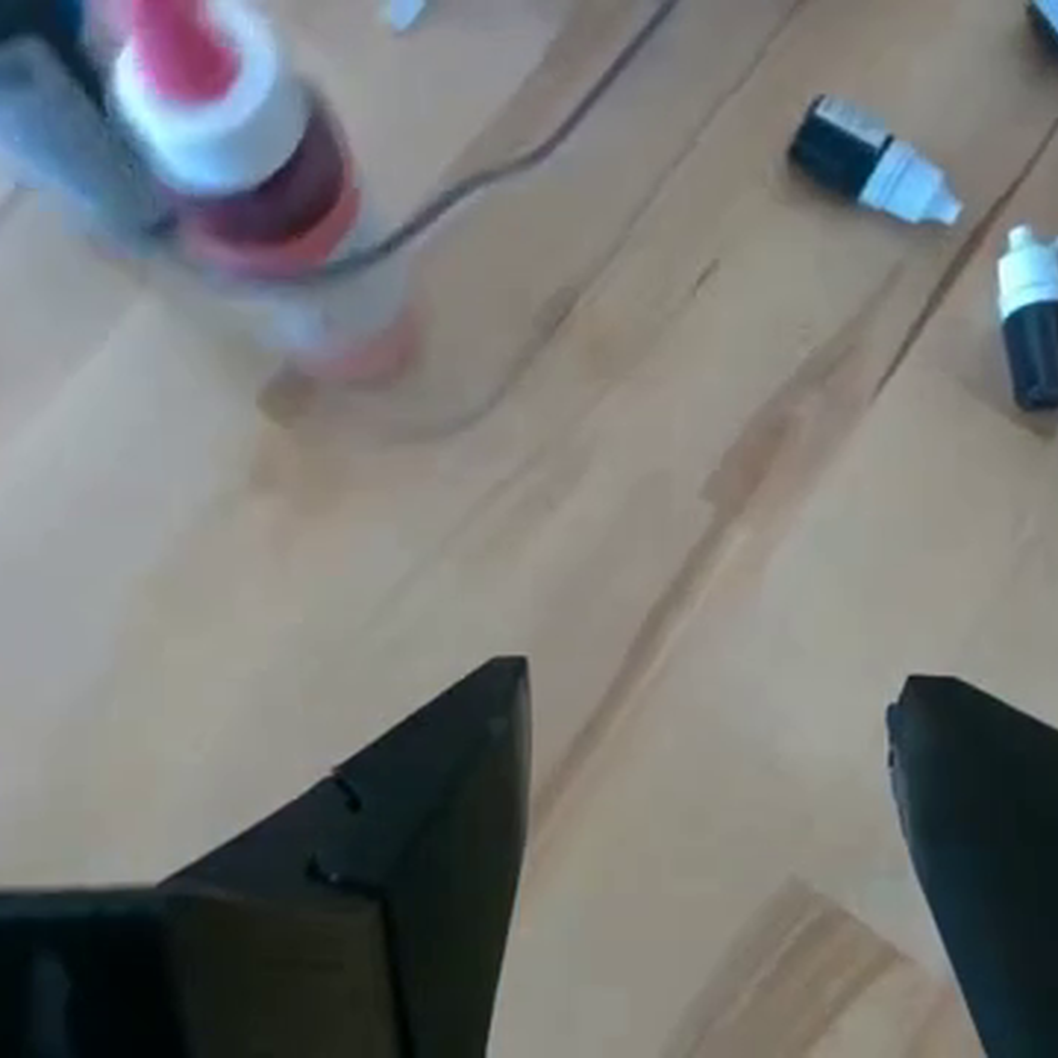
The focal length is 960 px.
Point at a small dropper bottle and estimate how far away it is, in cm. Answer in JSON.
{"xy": [1047, 357], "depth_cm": 23.5}
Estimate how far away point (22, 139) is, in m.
0.213
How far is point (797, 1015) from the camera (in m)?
0.217
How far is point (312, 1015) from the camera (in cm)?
4.8
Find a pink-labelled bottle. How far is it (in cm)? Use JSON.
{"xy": [236, 130], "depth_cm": 15.5}
